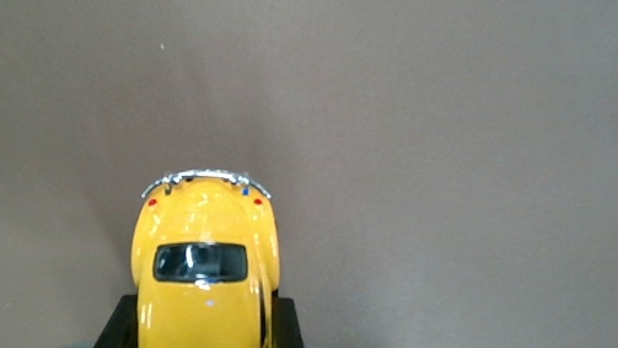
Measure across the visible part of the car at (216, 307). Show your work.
Real size ≈ 3.9 cm
Endpoints: (138, 307), (270, 307)
Apparent size = 270 - 138 = 132 px
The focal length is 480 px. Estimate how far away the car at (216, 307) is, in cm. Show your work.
Depth = focal length * real size / apparent size = 480 * 3.9 / 132 = 14.2 cm
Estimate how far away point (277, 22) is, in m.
0.186
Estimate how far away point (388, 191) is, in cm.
19.0
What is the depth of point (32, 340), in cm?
20.1
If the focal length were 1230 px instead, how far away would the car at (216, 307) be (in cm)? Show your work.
Depth = focal length * real size / apparent size = 1230 * 3.9 / 132 = 36.3 cm
